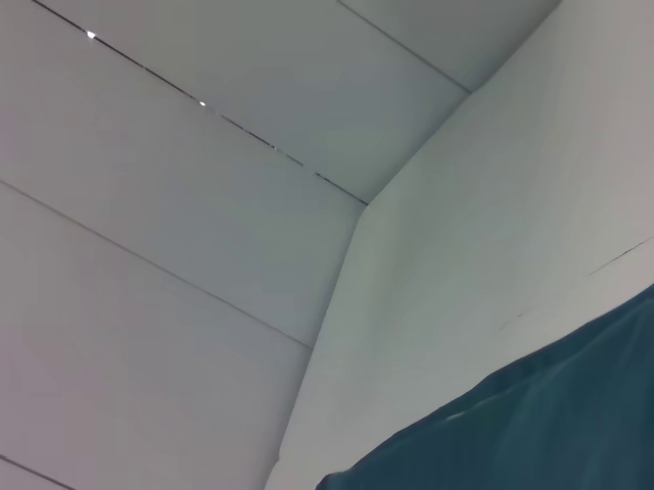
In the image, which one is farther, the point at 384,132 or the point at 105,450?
the point at 384,132

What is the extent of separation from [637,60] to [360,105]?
68.0 cm

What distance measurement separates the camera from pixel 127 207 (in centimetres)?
116.6

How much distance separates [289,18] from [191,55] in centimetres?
23.6

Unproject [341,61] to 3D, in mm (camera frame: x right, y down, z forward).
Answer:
(16, -358, 1197)

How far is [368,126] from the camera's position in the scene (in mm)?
1282

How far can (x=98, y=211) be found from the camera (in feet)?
3.72

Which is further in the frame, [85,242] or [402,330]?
[85,242]

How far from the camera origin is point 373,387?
2.603 ft

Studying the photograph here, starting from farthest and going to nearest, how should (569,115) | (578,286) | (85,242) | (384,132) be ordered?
(384,132), (85,242), (569,115), (578,286)

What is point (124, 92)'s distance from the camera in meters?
1.30

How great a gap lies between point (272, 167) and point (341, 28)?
0.35 m

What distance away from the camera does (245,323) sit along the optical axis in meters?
1.15

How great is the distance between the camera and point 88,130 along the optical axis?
1.21m

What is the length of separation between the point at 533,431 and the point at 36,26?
1265 millimetres

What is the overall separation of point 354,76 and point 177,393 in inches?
26.55

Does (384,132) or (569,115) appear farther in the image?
(384,132)

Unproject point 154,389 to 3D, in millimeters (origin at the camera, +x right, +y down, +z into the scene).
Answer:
(-290, 232, 1011)

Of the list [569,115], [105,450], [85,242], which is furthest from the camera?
[85,242]

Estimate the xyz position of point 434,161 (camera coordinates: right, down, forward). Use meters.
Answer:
(0.182, -0.153, 1.112)

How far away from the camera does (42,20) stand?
1299 millimetres

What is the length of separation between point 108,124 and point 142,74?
16.6cm

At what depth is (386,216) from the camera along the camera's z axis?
3.942 feet
